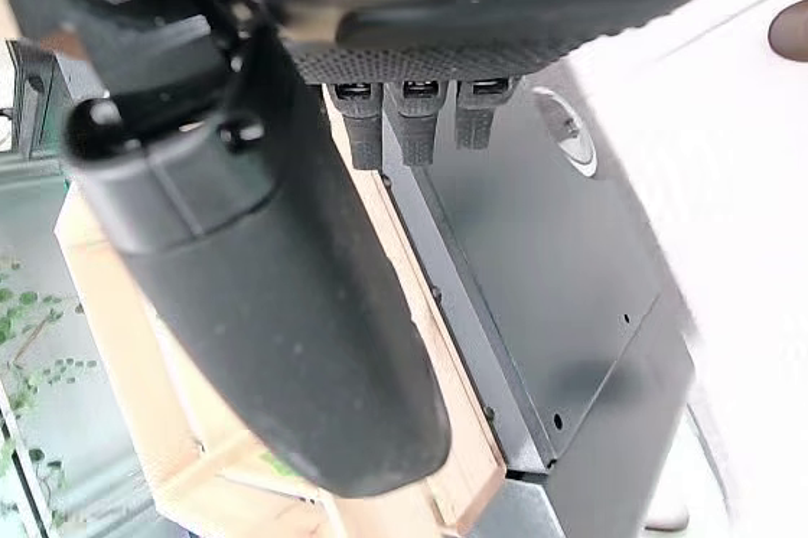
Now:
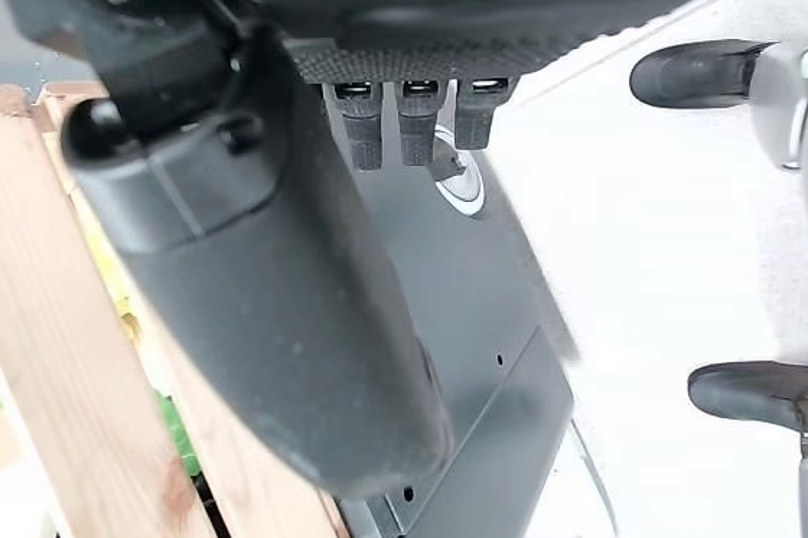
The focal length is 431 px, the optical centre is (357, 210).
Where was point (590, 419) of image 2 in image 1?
[706, 397]
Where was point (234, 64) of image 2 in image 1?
on the gripper
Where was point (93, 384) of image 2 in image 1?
hidden
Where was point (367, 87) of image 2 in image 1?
on the gripper
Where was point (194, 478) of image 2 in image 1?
hidden
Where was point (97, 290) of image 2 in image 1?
hidden
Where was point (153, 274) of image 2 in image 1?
on the gripper
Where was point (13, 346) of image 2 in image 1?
hidden
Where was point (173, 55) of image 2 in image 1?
on the gripper
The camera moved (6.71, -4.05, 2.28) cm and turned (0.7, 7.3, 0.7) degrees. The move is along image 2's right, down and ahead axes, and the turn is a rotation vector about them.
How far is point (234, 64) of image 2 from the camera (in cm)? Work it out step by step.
Match in image 1: it moves with the camera, so can't triangulate
Estimated depth ~ 5.4 cm
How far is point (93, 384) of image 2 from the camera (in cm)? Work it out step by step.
Match in image 1: hidden, so can't triangulate
Estimated depth ~ 23.9 cm
